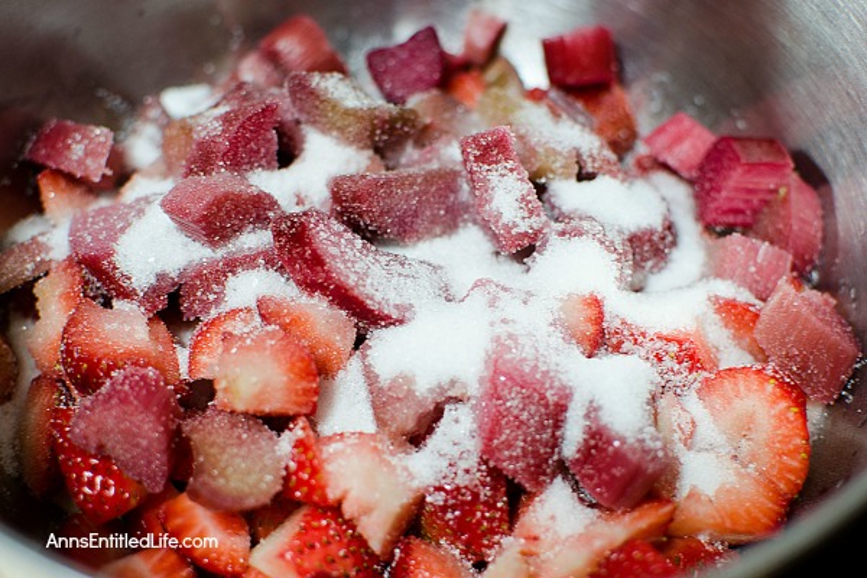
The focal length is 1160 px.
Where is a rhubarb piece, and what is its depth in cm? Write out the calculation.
Pixel: (354, 269)
Endpoints: (272, 231), (441, 299)
Span in the image = sqrt((441 - 272)**2 + (299 - 231)**2) = 182 px
Real span ~ 3.2 cm
Depth = focal length * real span / span in the image = 1160 * 3.2 / 182 = 20.4 cm
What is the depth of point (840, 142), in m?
0.227
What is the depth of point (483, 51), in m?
0.269
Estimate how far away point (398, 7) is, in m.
0.276
